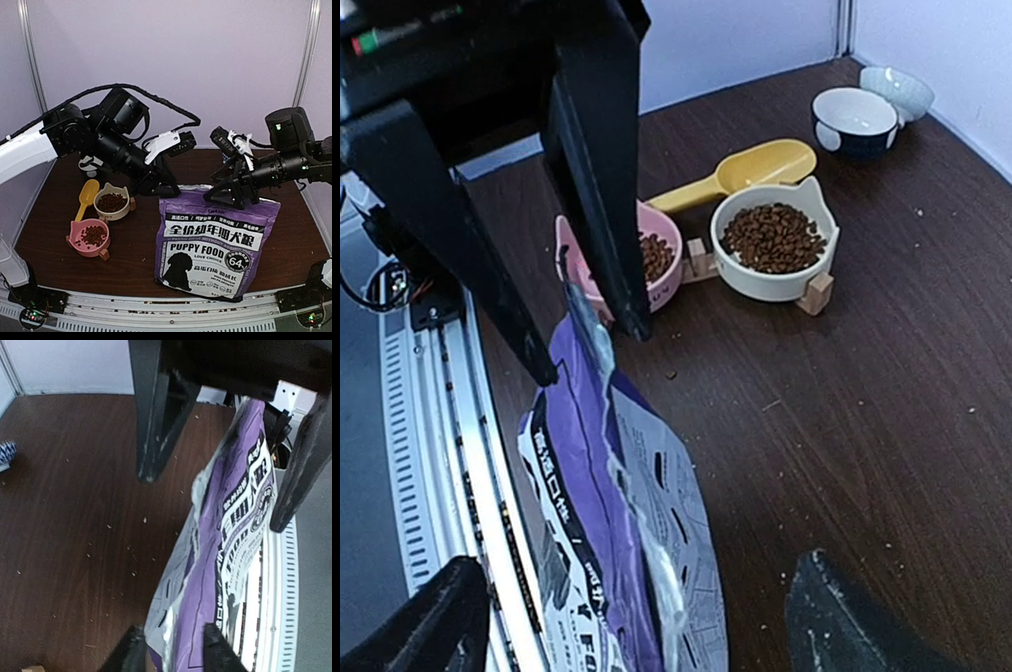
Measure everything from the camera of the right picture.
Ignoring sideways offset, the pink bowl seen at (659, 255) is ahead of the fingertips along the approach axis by 42.4 cm.
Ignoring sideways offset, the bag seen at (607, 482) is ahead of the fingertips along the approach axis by 5.3 cm.
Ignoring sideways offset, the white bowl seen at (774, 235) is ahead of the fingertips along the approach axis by 41.7 cm.
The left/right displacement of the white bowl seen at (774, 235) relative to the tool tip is 14.5 cm to the right.
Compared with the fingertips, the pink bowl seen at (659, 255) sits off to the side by 2.8 cm to the right.
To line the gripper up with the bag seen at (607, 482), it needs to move 0.8 cm to the left.
